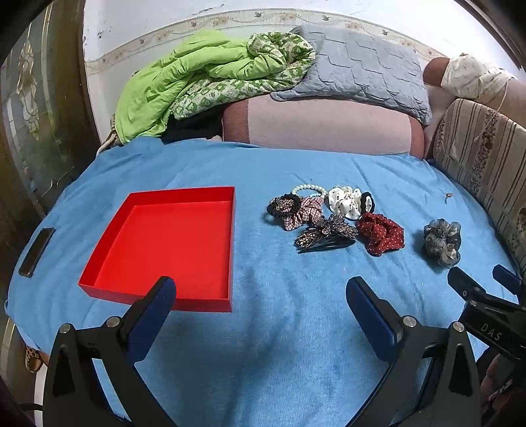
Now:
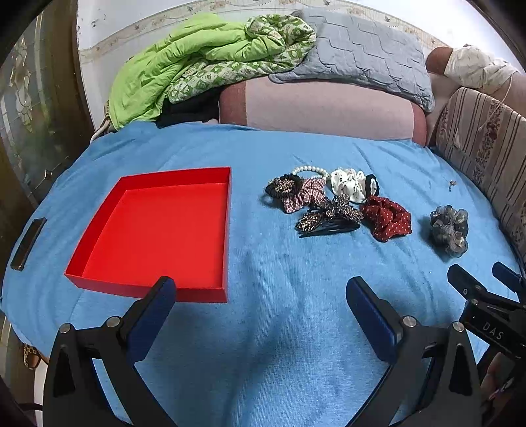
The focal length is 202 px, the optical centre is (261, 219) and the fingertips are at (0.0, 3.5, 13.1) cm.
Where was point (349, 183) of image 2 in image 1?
[346, 201]
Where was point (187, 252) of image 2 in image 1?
[194, 266]
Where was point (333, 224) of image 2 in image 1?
[329, 240]
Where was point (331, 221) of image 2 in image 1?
[327, 238]
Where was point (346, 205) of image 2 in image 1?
[341, 223]
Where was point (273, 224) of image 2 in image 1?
[274, 241]
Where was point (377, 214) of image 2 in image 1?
[370, 231]
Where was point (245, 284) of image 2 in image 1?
[247, 297]
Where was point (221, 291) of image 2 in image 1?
[226, 302]
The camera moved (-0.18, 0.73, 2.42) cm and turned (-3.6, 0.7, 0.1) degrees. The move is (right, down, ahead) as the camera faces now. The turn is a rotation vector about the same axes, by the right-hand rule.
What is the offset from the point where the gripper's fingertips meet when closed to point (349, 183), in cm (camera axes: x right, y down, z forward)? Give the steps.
In image 1: (346, 201)
Lens distortion: small
With the camera's turn undone = (346, 201) rotated by (3.6, -0.7, -0.1) degrees = (344, 188)
Disparity in x = 344 − 349 = -5 px, too small to triangulate
Depth ≈ 32.0 cm
Right of the camera ≈ 15.2 cm
Down from the camera ≈ -6.1 cm
Offset = (right, down, depth) − fingertips = (15.2, -6.1, 32.0) − (0.0, 3.5, 13.1) = (15.2, -9.6, 18.9) cm
Is that point where the fingertips would close? no
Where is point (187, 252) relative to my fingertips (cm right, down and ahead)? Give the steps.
In image 1: (194, 266)
Lens distortion: small
With the camera's turn undone = (194, 266) rotated by (3.6, -0.7, -0.1) degrees = (192, 253)
Disparity in x = 192 − 187 = 5 px, too small to triangulate
Depth ≈ 25.2 cm
Right of the camera ≈ -9.7 cm
Down from the camera ≈ 4.4 cm
Offset = (right, down, depth) − fingertips = (-9.7, 4.4, 25.2) − (0.0, 3.5, 13.1) = (-9.7, 0.9, 12.1) cm
Is that point where the fingertips would close? no
